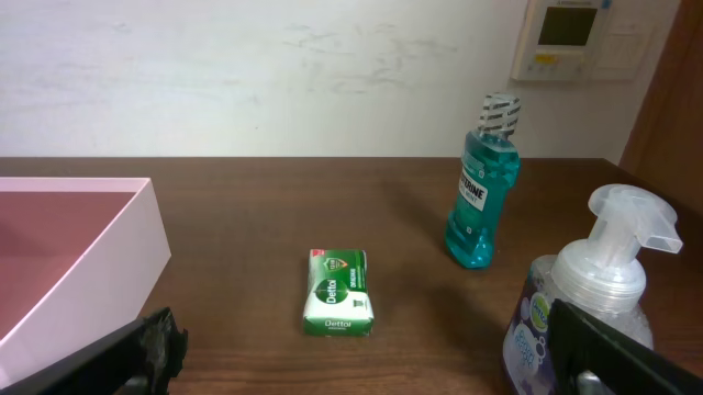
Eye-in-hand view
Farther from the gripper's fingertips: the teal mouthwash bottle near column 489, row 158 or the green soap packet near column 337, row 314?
The teal mouthwash bottle
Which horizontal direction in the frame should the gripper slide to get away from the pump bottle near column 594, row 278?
Left
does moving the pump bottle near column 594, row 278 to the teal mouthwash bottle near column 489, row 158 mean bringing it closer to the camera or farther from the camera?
Farther
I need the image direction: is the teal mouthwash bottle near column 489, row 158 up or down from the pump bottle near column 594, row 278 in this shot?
Up
